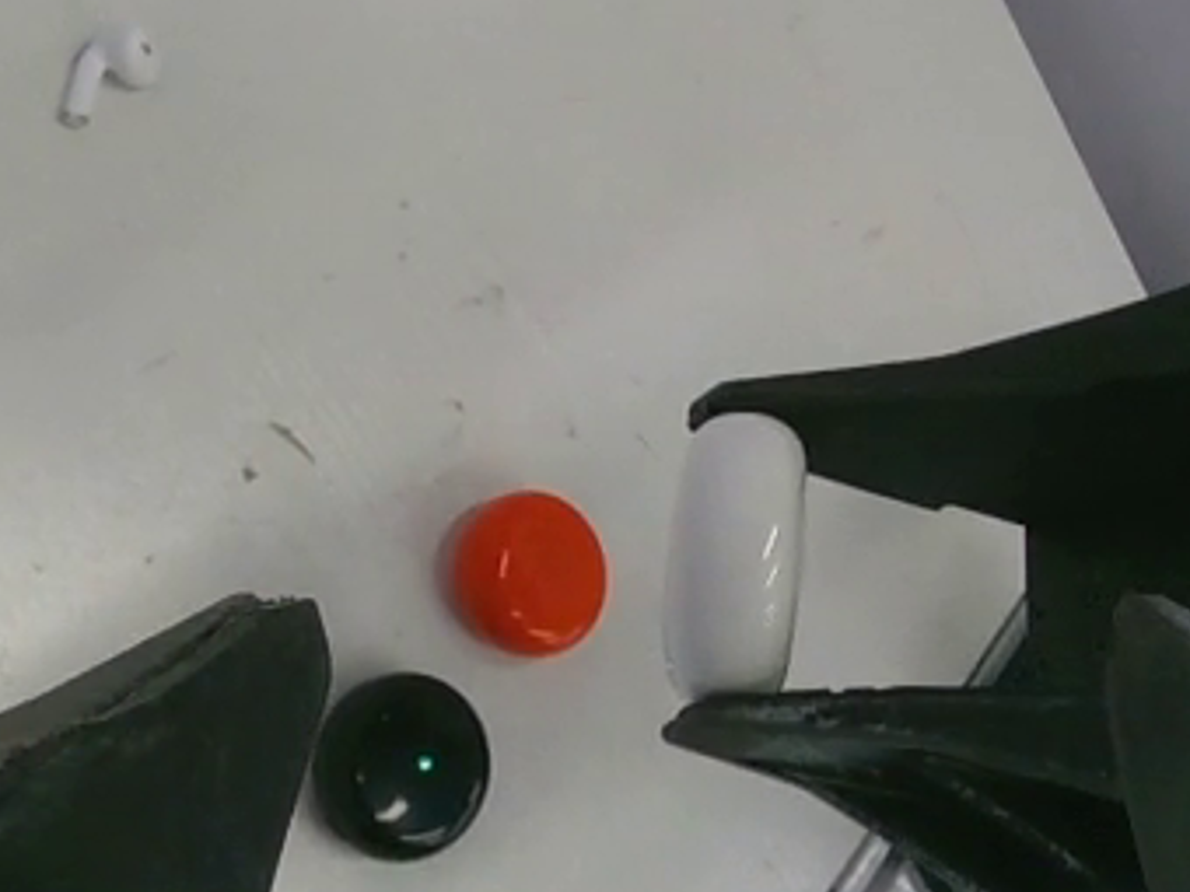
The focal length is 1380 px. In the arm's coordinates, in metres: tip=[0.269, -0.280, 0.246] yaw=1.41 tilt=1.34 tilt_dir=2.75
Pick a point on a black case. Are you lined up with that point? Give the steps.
Black case: pixel (397, 764)
Going straight down, the gripper lands at: (4, 792)
Gap right in the picture ≈ 0.088 m
Gap up in the picture ≈ 0.014 m
Picture right, in the arm's axes = (cos(yaw), sin(yaw)) = (cos(1.41), sin(1.41)) = (0.160, 0.987)
Picture up, in the arm's axes = (-sin(yaw), cos(yaw)) = (-0.987, 0.160)
Move = gap right * picture right + gap up * picture up = 0.088 * (0.160, 0.987) + 0.014 * (-0.987, 0.160) = (0.000, 0.089) m
New position = tip + move = (0.269, -0.280) + (0.000, 0.089) = (0.269, -0.191) m
Length of the move = sqrt(0.000^2 + 0.089^2) = 0.089 m
Lined up (within 0.02 m)? 0.089 >= 0.02, so no
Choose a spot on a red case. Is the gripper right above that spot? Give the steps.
Red case: pixel (523, 571)
Going straight down, the gripper lands at: (4, 792)
Gap right in the picture ≈ 0.123 m
Gap up in the picture ≈ 0.073 m
Picture right, in the arm's axes = (cos(yaw), sin(yaw)) = (cos(1.41), sin(1.41)) = (0.160, 0.987)
Picture up, in the arm's axes = (-sin(yaw), cos(yaw)) = (-0.987, 0.160)
Move = gap right * picture right + gap up * picture up = 0.123 * (0.160, 0.987) + 0.073 * (-0.987, 0.160) = (-0.052, 0.133) m
New position = tip + move = (0.269, -0.280) + (-0.052, 0.133) = (0.217, -0.147) m
Length of the move = sqrt((-0.052)^2 + 0.133^2) = 0.143 m
Lined up (within 0.02 m)? 0.143 >= 0.02, so no
